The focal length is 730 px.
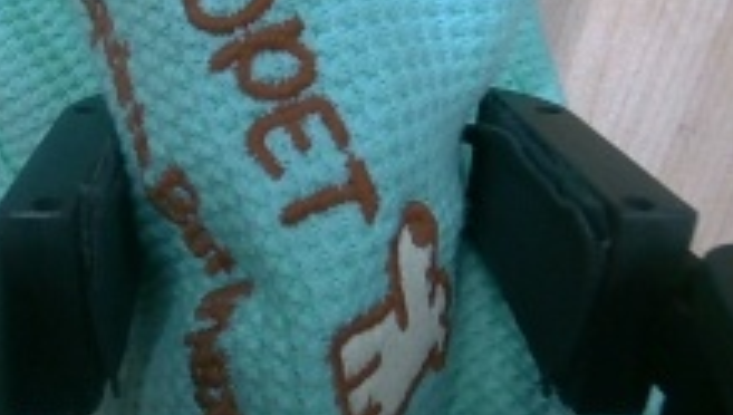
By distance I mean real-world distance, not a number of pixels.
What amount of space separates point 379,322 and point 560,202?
23 millimetres

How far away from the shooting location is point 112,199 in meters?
0.077

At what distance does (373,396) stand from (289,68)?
0.036 m

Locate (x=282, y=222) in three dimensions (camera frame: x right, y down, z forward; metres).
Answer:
(-0.009, 0.002, 0.075)

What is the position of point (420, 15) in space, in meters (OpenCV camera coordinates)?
(0.006, -0.022, 0.085)

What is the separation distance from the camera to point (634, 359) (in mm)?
82

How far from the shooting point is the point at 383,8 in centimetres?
8.2

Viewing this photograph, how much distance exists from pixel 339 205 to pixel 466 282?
0.102 ft

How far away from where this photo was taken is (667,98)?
12.6 centimetres

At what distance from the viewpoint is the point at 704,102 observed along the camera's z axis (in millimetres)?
126

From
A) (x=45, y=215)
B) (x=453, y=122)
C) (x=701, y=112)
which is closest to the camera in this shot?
(x=45, y=215)

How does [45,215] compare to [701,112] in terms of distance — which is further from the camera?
[701,112]

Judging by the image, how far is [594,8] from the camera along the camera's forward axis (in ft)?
0.411

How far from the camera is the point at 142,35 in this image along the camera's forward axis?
79 mm

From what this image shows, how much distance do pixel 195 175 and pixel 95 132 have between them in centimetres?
1.7

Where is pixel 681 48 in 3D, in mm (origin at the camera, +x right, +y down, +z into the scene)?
(51, -26, 127)

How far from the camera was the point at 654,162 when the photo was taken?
0.124m

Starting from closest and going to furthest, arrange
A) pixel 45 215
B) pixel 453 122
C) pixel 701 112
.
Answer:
pixel 45 215 → pixel 453 122 → pixel 701 112

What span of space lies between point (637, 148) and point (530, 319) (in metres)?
0.048

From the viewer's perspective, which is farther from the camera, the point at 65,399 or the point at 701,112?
the point at 701,112

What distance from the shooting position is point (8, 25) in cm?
9.8
